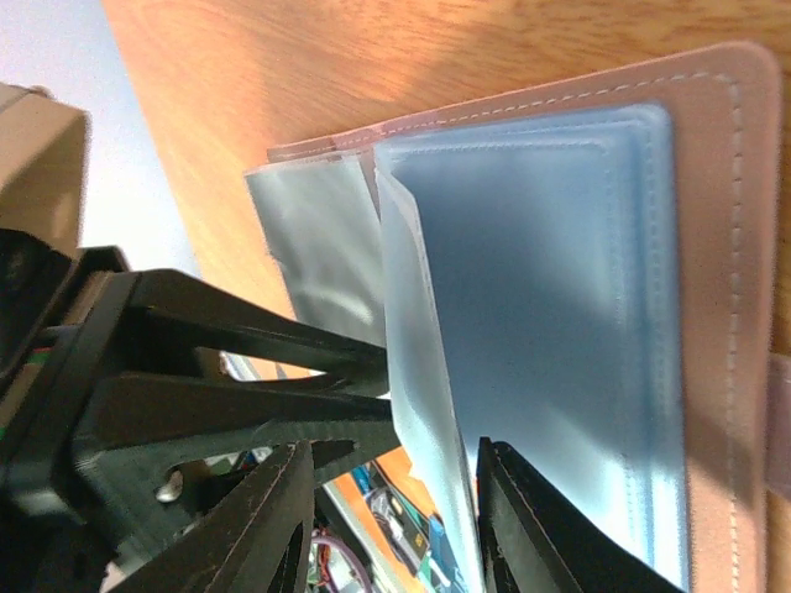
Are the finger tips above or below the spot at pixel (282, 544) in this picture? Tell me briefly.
In the picture, the finger tips are above the spot at pixel (282, 544).

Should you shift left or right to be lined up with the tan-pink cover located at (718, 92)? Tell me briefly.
Easy: right.

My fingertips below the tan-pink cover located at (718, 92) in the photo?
Yes.

